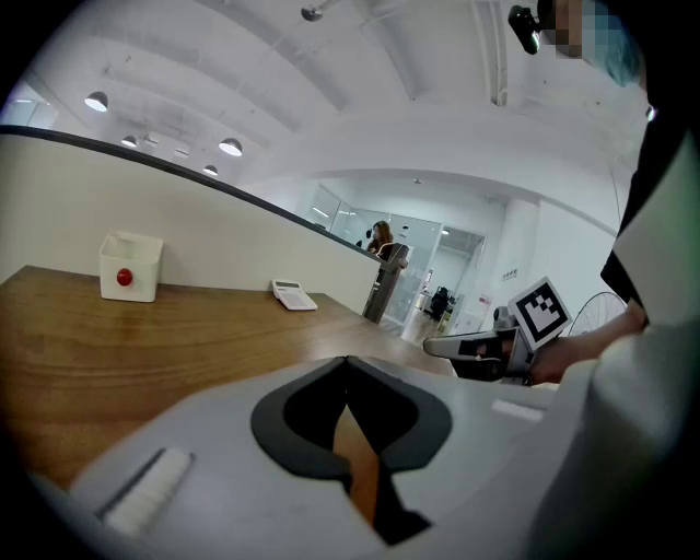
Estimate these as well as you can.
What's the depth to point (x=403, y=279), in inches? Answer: The depth is 142.1 in.
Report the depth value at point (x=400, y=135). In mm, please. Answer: About 1758 mm from the camera.
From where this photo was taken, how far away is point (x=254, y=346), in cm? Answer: 26.2 cm.
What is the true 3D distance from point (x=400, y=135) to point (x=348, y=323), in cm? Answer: ~251.7 cm
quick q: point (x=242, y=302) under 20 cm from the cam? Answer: No
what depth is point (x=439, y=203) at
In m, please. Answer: About 3.125 m from the camera.
